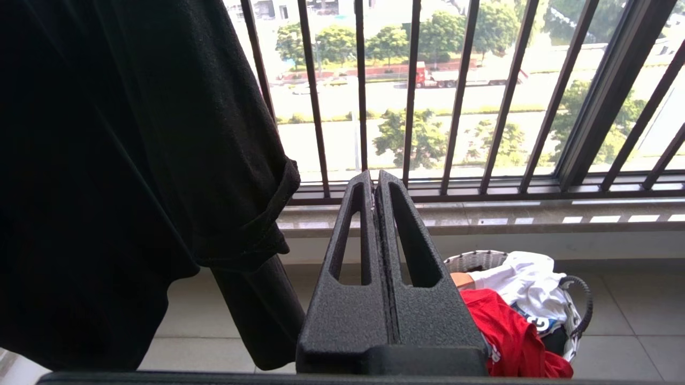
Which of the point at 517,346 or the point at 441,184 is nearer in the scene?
the point at 517,346

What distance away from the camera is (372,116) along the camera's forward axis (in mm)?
976

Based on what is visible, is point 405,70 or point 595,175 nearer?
point 405,70

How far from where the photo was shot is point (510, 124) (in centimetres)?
98.5

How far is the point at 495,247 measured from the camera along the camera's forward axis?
115.7cm

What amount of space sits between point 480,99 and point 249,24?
0.615 metres

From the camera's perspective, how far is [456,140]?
102.3cm

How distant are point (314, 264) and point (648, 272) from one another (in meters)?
1.180

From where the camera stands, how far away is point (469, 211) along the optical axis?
3.707 ft

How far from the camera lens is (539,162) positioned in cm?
111.5

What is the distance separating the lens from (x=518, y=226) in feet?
3.546

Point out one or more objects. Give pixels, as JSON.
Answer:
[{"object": "black T-shirt", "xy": [134, 161]}]

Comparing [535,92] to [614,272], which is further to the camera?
[614,272]

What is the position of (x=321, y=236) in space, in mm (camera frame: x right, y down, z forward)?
(-66, 128, 1141)

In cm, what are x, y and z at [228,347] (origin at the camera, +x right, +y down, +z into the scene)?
(-37.4, 50.1, 114.9)

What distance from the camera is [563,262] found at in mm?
1213

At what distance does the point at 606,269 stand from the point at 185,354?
1.490m

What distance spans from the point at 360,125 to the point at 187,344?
92.7cm
